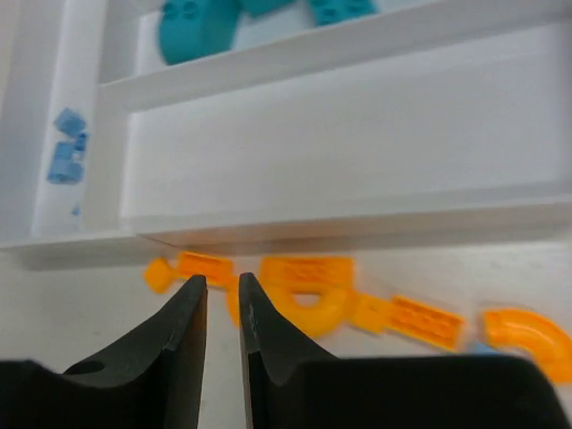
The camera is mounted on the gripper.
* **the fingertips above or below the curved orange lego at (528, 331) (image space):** Above.
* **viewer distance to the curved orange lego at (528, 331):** 7.0 in.
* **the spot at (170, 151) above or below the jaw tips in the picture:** Above.
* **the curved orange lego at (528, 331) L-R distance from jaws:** Right: 4.9 in.
